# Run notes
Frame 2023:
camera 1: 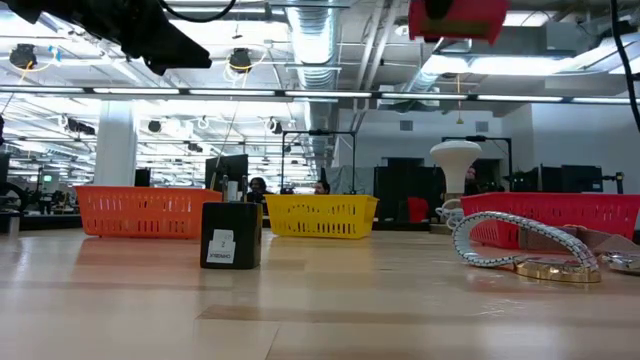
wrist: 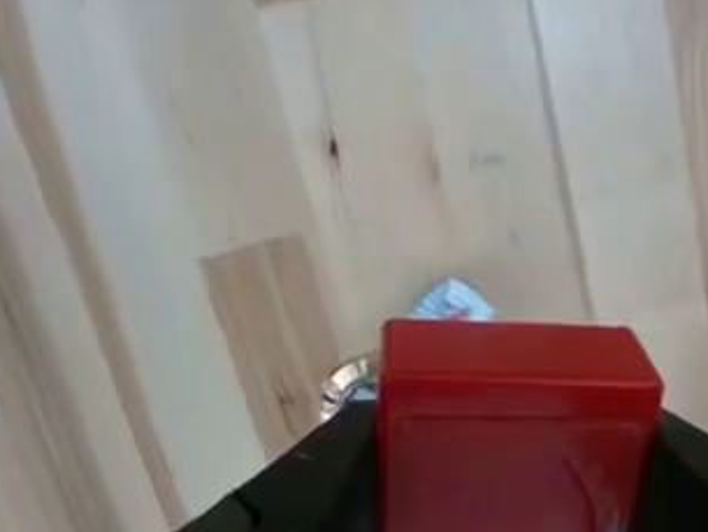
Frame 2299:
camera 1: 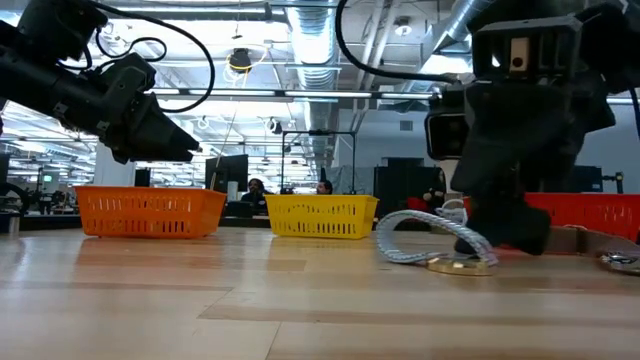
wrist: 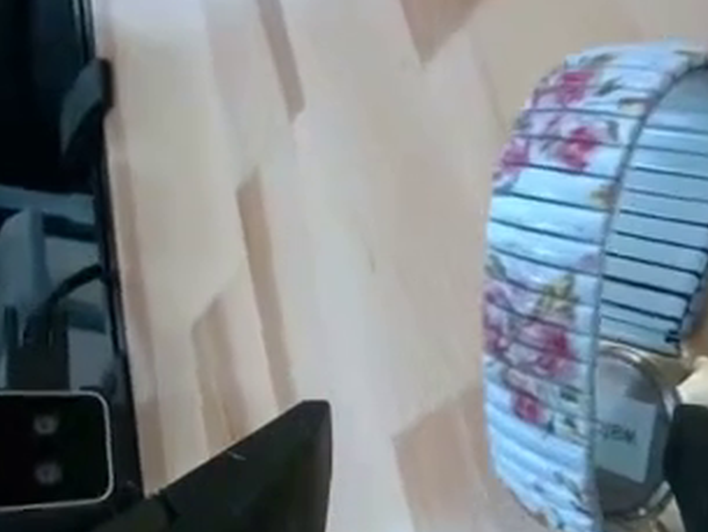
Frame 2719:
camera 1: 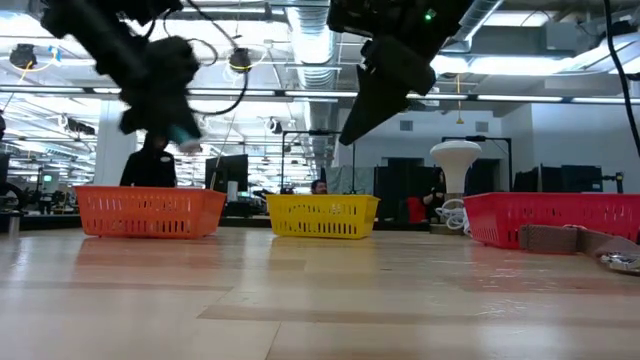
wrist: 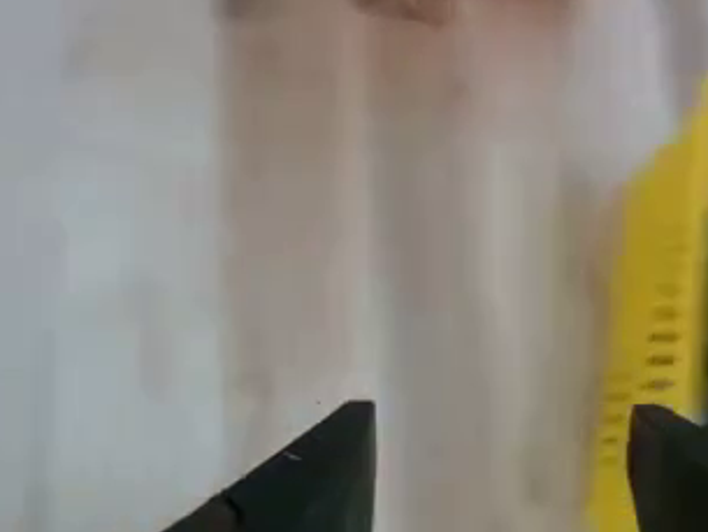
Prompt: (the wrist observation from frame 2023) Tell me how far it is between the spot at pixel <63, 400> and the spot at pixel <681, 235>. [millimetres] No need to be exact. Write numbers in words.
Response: Two hundred thirty-three millimetres.

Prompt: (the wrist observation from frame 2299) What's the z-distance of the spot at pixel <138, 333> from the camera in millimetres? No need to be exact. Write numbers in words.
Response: Three hundred one millimetres.

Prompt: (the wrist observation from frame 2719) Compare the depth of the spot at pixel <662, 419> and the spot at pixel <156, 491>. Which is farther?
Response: The spot at pixel <156, 491>.

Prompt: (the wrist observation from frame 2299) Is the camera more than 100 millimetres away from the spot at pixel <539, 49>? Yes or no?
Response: Yes.

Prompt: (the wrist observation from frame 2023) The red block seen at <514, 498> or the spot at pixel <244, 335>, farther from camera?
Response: The spot at pixel <244, 335>.

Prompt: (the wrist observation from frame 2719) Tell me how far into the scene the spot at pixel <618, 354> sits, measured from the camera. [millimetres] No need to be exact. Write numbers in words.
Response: Two hundred thirty-four millimetres.

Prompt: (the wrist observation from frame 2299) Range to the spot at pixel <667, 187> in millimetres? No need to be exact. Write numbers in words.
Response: One hundred fourteen millimetres.

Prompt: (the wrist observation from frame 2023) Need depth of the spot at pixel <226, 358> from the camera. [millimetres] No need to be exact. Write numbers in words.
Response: Two hundred eighty millimetres.

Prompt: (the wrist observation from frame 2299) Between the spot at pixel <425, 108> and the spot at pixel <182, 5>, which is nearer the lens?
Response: The spot at pixel <425, 108>.

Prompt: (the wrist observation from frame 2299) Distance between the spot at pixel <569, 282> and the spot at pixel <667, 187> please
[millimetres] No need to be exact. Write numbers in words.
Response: Thirty-seven millimetres.

